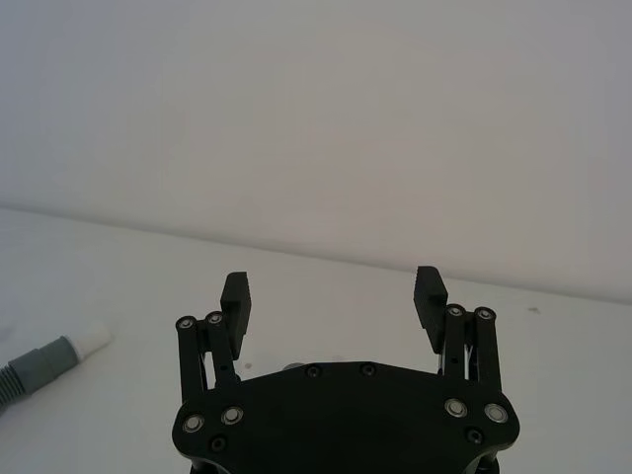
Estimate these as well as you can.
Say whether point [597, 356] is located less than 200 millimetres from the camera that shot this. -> no
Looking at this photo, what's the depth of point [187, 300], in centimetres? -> 38 centimetres
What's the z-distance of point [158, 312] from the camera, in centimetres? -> 37 centimetres
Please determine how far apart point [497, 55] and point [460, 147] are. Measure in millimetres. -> 84 millimetres
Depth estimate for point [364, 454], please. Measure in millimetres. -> 94 millimetres
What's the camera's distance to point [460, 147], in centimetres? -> 37 centimetres
